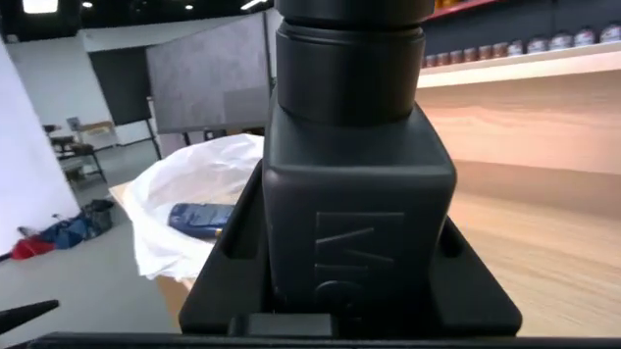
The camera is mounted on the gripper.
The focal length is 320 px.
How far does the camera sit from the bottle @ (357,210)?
The bottle @ (357,210) sits about 0.061 m away.
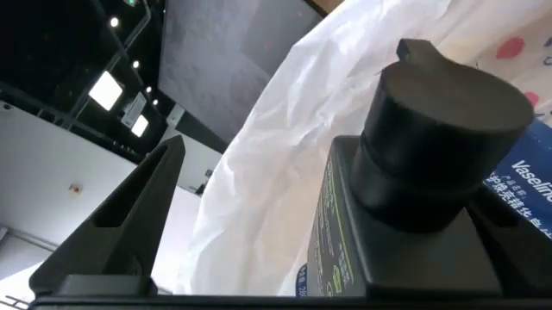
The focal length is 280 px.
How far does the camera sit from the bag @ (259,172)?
The bag @ (259,172) sits about 0.200 m away.
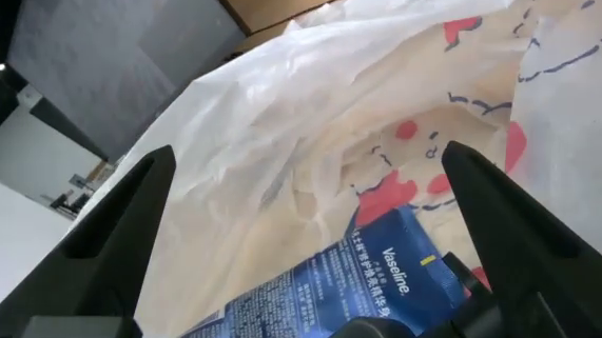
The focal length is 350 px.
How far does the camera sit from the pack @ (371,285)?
The pack @ (371,285) sits about 0.177 m away.
